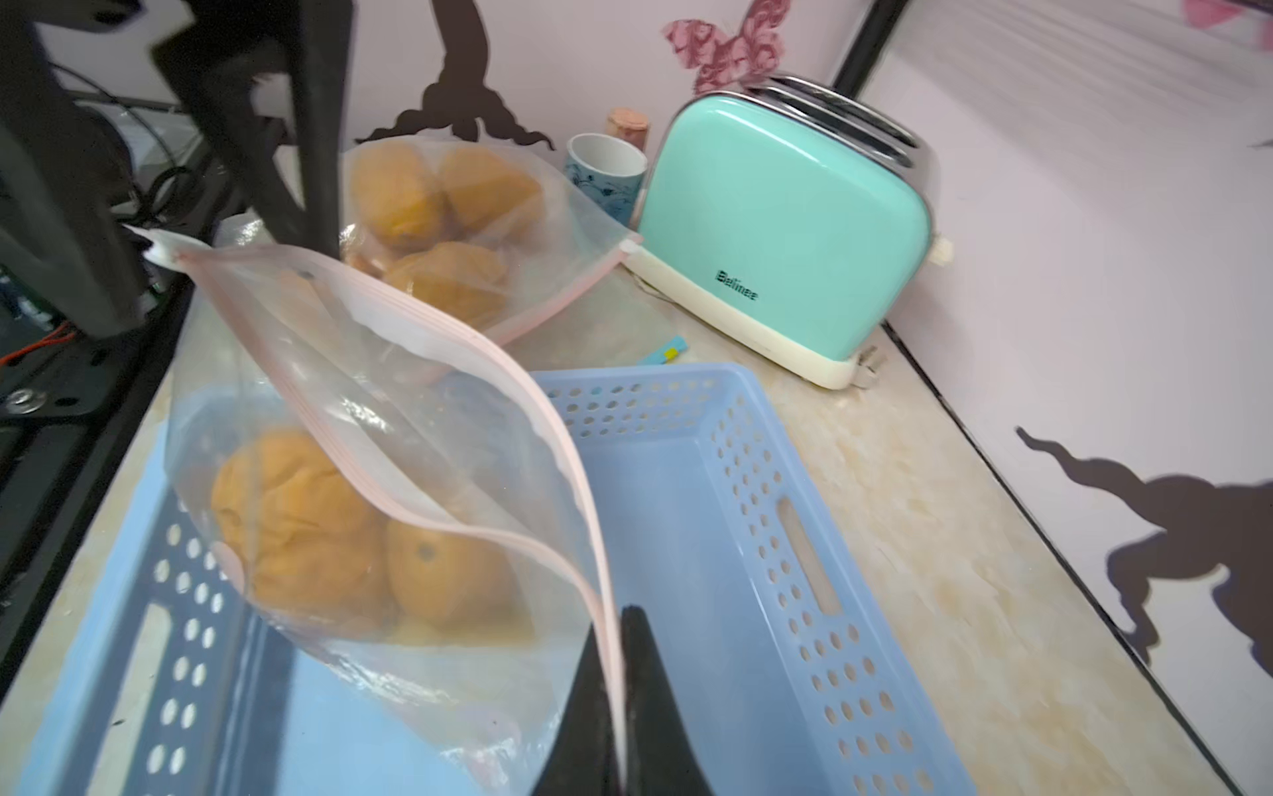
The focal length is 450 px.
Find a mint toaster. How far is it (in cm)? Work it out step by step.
Pixel: (784, 217)
Opposite edges: (663, 144), (906, 282)
Apparent span = √((906 - 663)² + (282 - 144)²) = 279 px
Physical span ≈ 23.7 cm
Distance = focal length · physical span / apparent span = 450 · 23.7 / 279 = 38.2 cm
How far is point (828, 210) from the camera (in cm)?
36.2
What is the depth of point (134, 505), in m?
0.188
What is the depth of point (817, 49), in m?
0.599
